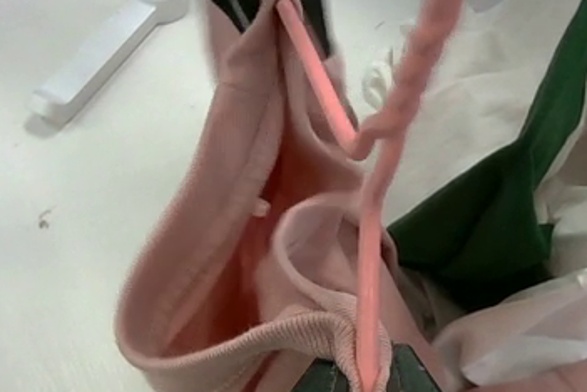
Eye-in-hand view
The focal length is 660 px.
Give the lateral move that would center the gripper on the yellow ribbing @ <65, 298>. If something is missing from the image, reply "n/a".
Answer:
n/a
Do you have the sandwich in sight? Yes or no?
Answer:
no
